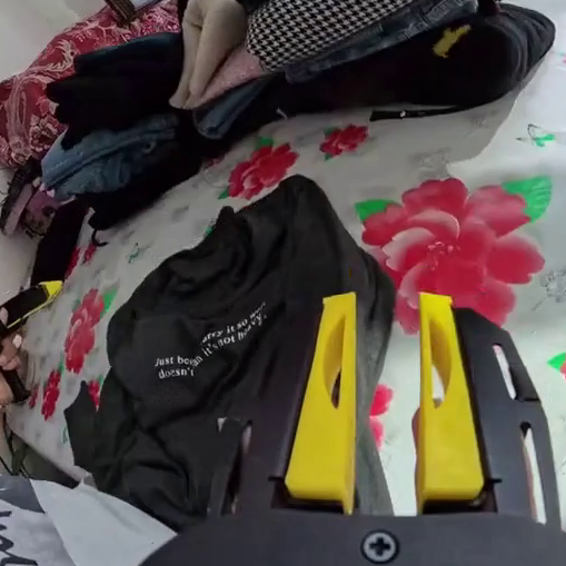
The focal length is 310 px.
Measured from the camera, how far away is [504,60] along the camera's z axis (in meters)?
0.296

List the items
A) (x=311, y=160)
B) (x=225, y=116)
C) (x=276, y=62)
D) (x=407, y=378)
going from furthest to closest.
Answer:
1. (x=225, y=116)
2. (x=311, y=160)
3. (x=276, y=62)
4. (x=407, y=378)

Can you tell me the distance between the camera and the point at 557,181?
0.262m

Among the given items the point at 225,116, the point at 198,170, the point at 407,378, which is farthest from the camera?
the point at 198,170

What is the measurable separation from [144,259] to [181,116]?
0.343 metres

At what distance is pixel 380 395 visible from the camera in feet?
0.900

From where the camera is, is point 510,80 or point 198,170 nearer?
point 510,80

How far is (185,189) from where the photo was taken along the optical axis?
2.307ft

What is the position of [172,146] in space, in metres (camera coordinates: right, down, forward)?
(-0.277, -0.324, 0.711)

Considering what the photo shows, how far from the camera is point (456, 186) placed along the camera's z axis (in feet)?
1.106

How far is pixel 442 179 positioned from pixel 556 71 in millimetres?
364

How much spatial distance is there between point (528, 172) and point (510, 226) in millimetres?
93

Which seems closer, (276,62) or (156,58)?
(276,62)

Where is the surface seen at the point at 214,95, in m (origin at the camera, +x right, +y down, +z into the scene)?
(-0.162, -0.386, 0.595)

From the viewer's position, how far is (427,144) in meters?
0.396

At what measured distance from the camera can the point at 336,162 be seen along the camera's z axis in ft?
1.556

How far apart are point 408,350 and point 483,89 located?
0.412 meters

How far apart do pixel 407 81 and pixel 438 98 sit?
0.190ft

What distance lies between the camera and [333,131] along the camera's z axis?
52.1cm

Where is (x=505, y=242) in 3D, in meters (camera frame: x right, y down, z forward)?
(0.231, -0.047, 0.270)

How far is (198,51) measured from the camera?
544mm

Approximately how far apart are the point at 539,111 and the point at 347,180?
1.057ft

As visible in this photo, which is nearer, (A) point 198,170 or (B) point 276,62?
(B) point 276,62
